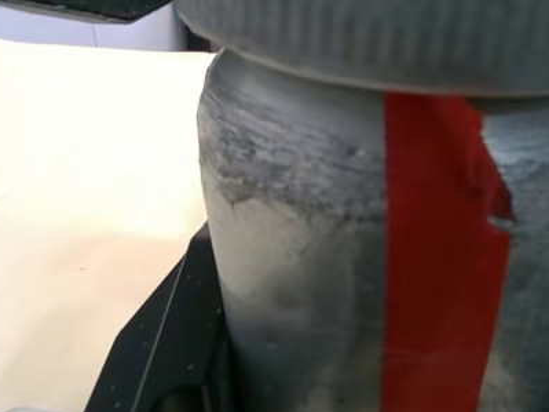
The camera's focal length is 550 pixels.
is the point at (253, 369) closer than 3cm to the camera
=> nope
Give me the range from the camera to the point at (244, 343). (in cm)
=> Roughly 6.2cm from the viewpoint.
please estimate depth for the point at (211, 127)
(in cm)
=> 5.9cm from the camera.
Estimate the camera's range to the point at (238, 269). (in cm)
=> Close to 5.9cm.
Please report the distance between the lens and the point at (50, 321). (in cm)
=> Close to 25.9cm.
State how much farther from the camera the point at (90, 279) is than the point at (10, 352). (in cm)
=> By about 4.4cm.
